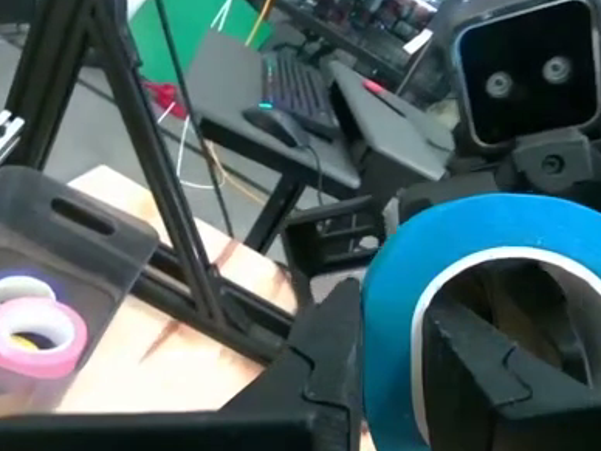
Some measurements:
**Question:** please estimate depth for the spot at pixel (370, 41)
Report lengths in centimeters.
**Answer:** roughly 302.6 centimeters

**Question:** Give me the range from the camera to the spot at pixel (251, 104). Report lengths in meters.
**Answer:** roughly 0.935 meters

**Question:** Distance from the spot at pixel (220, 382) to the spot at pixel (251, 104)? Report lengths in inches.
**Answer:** roughly 23.5 inches

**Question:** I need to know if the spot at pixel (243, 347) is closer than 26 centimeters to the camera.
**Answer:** no

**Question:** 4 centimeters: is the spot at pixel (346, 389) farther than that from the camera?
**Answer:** yes

